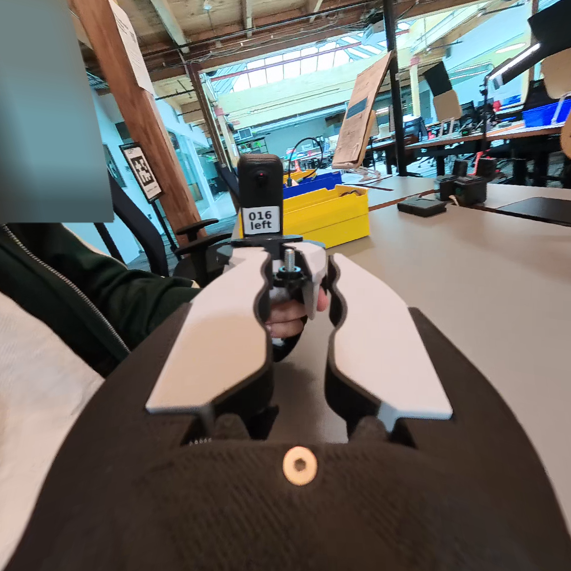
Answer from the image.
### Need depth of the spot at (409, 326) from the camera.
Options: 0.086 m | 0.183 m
0.086 m

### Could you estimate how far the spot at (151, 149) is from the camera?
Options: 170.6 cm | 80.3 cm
170.6 cm

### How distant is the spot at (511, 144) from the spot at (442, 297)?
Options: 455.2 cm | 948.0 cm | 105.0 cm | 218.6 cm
218.6 cm

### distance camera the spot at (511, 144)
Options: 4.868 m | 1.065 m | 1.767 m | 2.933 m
1.767 m

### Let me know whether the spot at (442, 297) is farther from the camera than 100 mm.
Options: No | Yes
Yes

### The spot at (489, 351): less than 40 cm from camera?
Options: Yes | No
Yes

